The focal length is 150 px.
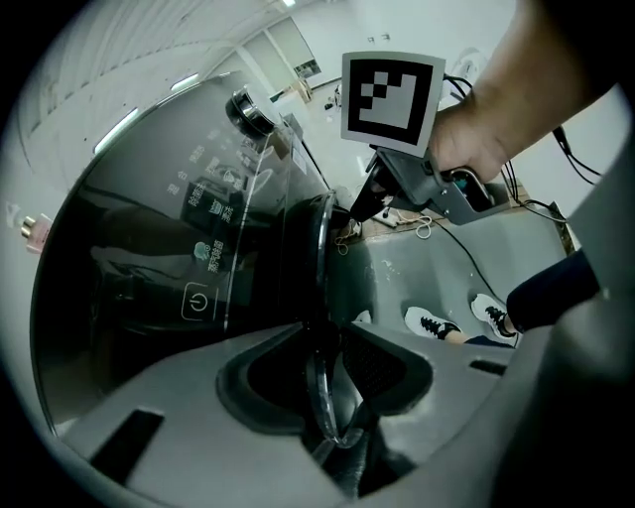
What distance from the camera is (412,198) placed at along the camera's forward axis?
10.1cm

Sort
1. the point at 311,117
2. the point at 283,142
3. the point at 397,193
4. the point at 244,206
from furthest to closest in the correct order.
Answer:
the point at 311,117, the point at 283,142, the point at 397,193, the point at 244,206

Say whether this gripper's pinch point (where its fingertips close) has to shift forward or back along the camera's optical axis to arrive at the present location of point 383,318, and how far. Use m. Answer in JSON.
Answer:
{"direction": "forward", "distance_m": 0.547}

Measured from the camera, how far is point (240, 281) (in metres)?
0.10

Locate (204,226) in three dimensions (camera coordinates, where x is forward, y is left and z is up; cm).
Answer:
(7.5, 6.7, 1.5)

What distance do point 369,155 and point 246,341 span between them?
74.45 inches

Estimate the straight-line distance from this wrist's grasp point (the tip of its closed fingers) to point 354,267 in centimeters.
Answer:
73.2

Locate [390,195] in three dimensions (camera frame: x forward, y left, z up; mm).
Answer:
(144, -75, 59)

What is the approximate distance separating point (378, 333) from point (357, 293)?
72.3cm

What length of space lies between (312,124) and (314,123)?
0.04 meters

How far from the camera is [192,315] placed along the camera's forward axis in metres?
0.07

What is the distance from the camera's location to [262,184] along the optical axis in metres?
0.12

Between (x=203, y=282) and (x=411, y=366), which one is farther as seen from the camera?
(x=203, y=282)

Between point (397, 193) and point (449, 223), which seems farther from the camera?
point (449, 223)

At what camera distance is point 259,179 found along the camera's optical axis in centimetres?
12.0

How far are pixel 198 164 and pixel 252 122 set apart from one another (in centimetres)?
8.8

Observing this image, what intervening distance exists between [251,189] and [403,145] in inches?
4.62

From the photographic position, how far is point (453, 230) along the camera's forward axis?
650 millimetres

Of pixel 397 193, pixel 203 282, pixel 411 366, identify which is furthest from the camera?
pixel 397 193

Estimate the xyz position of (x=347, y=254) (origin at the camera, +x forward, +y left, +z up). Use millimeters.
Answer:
(861, -167, -14)

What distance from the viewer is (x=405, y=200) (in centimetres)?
15.2

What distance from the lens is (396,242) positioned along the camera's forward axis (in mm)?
768

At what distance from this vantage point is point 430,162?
0.252ft

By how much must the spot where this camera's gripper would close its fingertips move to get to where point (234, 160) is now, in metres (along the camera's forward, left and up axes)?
(0.002, 0.084, 0.136)

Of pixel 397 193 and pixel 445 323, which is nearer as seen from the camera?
pixel 397 193

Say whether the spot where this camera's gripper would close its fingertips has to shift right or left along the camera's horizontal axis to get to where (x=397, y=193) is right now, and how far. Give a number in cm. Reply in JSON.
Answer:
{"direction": "right", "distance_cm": 7.3}

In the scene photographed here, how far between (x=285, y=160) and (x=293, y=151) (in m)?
0.04
